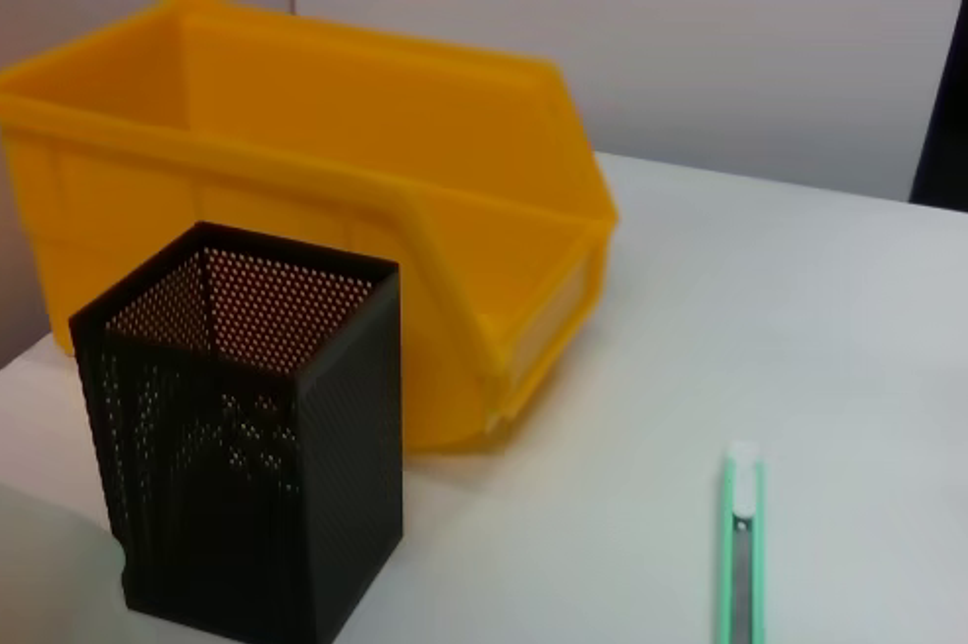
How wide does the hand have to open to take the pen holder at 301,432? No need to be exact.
Approximately 4in.
